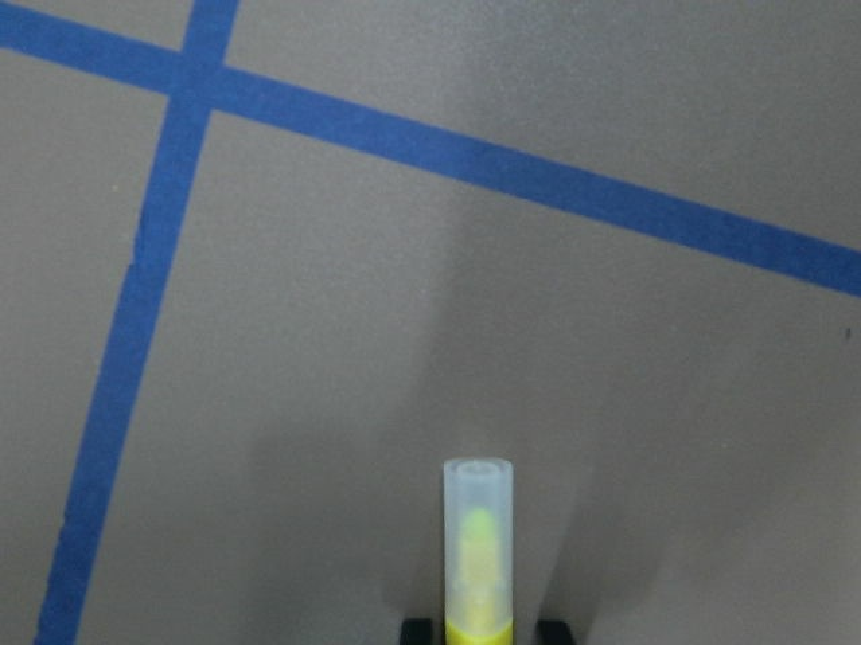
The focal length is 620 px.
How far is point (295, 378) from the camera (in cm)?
14.8
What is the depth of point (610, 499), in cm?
14.9
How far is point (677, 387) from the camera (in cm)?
14.7
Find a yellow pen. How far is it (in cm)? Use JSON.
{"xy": [476, 484], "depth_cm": 14.0}
